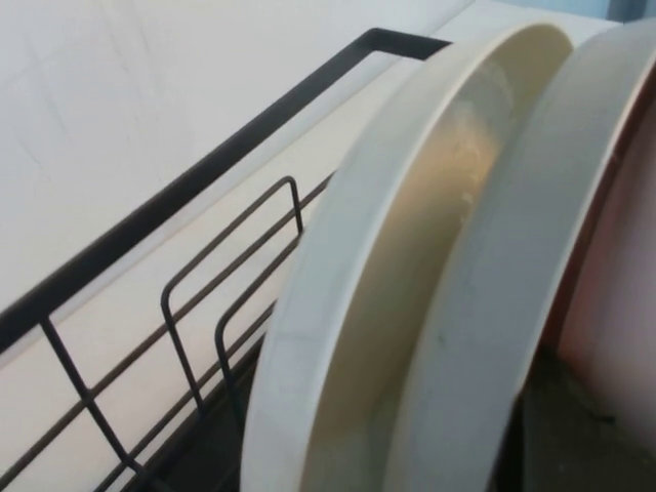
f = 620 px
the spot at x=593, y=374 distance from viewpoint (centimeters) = 10.4
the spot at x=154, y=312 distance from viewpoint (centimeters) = 40.0
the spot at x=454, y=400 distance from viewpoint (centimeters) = 9.8
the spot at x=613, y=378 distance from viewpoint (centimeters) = 10.1
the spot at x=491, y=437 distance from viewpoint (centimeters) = 9.4
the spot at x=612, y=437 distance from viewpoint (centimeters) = 8.4
